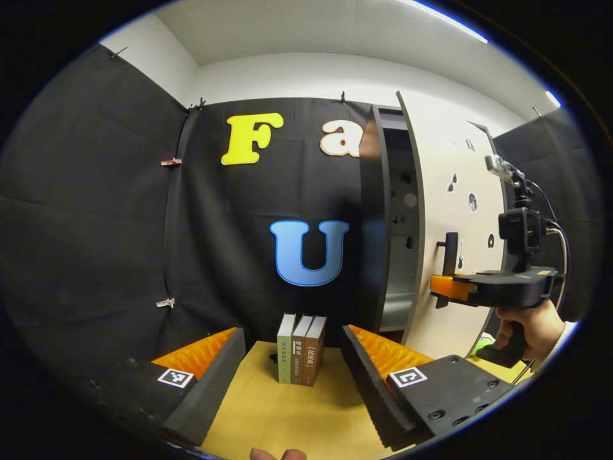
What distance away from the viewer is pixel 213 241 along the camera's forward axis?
805mm

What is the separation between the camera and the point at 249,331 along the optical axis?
0.84 metres

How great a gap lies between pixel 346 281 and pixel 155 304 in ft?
2.67

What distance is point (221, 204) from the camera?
2.731ft

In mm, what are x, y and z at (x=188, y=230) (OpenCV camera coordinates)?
(-512, 2, 792)

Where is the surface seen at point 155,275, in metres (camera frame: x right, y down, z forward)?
(-0.600, 0.209, 0.642)

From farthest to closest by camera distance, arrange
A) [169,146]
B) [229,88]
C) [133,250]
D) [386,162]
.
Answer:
[229,88] → [169,146] → [133,250] → [386,162]

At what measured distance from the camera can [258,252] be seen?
84.9 cm

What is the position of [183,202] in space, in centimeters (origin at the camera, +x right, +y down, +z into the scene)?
(-54.0, -13.8, 78.6)

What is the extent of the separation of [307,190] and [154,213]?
657 mm

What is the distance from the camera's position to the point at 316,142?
869 mm

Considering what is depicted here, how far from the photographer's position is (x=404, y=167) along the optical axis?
0.74 m

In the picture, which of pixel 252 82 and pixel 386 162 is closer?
pixel 386 162

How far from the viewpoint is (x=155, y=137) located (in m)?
0.61

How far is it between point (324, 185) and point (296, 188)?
0.401 ft

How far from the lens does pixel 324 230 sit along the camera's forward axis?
85.4 cm

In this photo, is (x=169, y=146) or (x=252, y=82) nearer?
(x=169, y=146)

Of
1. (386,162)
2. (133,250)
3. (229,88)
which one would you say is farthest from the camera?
(229,88)

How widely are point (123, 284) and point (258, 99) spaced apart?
3.712 feet

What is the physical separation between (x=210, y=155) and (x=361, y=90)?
36.38 inches

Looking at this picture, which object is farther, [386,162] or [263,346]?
[263,346]

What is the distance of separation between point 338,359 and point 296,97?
4.708ft

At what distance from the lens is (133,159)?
51.6cm
